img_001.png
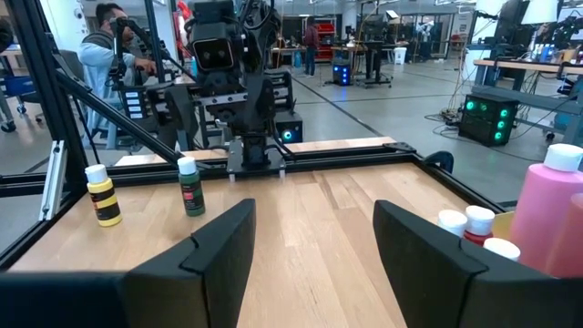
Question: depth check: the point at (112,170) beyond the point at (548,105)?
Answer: No.

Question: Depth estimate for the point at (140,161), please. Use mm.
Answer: It's about 737 mm away.

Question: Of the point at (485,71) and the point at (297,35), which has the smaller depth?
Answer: The point at (485,71), by the look of it.

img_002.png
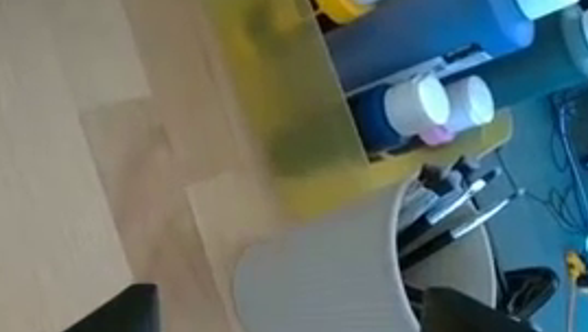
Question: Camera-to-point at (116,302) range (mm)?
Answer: It's about 95 mm away.

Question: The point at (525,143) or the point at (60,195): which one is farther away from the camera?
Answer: It's the point at (525,143).

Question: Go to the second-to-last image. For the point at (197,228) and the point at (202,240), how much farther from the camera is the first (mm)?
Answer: by 405 mm

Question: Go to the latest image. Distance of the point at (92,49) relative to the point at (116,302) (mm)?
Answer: 262 mm

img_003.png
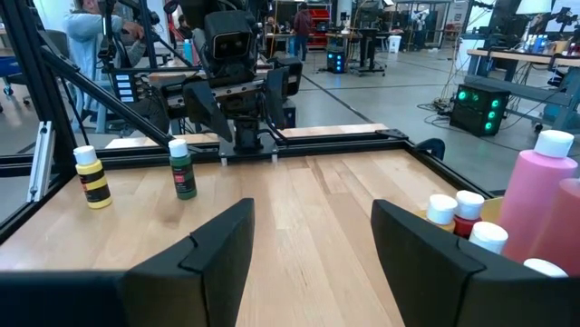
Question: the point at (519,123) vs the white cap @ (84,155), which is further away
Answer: The point at (519,123) lies farther out.

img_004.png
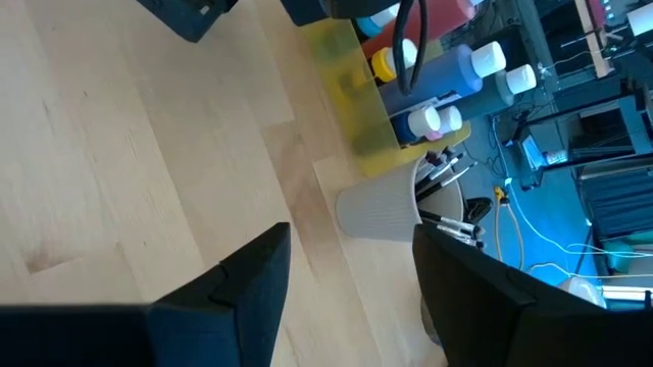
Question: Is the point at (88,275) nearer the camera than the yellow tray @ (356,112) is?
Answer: Yes.

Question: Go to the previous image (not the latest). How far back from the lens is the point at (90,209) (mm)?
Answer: Somewhere near 474 mm.

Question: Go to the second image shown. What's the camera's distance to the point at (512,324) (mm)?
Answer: 93 mm from the camera.

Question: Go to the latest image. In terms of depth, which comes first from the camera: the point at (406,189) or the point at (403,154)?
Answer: the point at (406,189)

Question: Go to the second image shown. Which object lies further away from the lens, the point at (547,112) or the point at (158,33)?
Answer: The point at (547,112) is further away.

